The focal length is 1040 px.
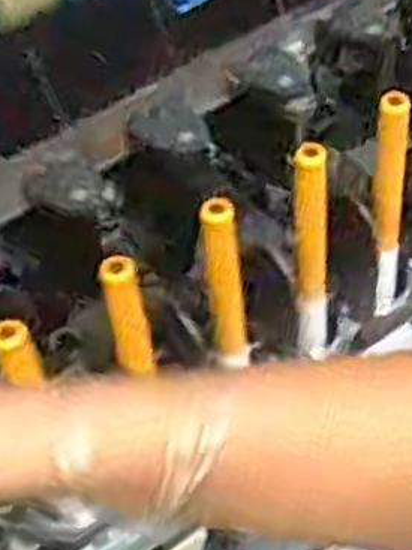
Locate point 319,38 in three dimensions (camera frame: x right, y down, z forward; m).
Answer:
(0.072, -0.149, 0.654)

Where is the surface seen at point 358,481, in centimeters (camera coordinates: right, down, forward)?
(5.8, 7.8, 39.0)

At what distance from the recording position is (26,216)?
558mm

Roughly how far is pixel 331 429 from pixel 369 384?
0.023 m

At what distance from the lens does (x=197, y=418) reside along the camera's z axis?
38.6 centimetres

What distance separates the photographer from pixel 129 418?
38.0cm

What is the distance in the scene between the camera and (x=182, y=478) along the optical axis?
15.19 inches

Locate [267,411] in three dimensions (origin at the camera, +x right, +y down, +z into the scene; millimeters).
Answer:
(23, 51, 391)

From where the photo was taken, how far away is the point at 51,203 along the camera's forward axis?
560 mm

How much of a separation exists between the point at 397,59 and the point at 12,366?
314mm

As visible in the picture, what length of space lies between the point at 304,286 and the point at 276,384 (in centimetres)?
31.2

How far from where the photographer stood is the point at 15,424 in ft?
1.224

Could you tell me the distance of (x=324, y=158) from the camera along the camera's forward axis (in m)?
0.626

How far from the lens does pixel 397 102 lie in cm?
64.6

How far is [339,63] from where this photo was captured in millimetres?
668
